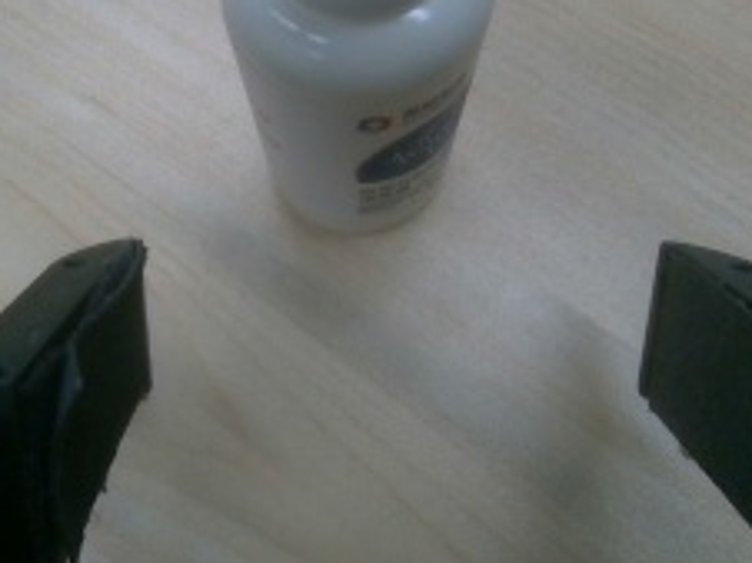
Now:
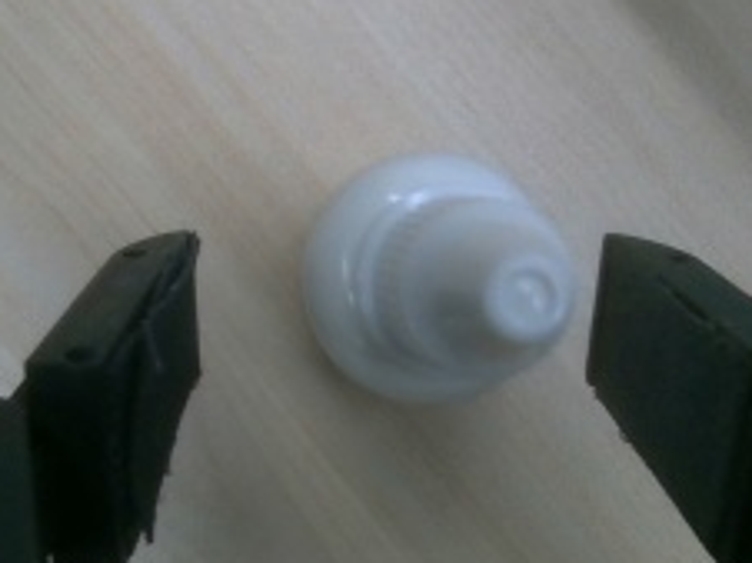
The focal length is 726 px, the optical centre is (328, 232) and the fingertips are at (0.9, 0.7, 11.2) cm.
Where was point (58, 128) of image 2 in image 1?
[2, 107]
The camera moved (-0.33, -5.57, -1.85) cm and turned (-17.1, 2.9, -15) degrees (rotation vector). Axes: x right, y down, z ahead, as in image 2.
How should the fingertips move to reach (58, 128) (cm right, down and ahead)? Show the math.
Match in image 1: (2, 107)
Lens distortion: small
Corrected for the turn = (2, 107) rotated by (17.1, -2.9, 15) degrees = (-6, -243)
Disparity in y = -243 - 128 = -371 px
Pixels from centre = -243 - 232 = -475 px
Depth = (focal length * move down - pixels from centre * move ahead) / disparity = (726 * (-5.57) - (-475) * (-1.85)) / (-371) = (-4043.82 - 878.75) / (-371) = -4922.57 / (-371) = 13.3 cm
Right of the camera = (x - centre x) * depth / focal length = (58 - 328) * 13.3 / 726 = -4.9 cm
Down from the camera = (y - centre y) * depth / focal length = (128 - 232) * 13.3 / 726 = -1.9 cm
From the fingertips = (right, down, depth) - fingertips = (-4.9, -1.9, 13.3) - (0.9, 0.7, 11.2) = (-5.8, -2.6, 2.1) cm
Between the fingers? no
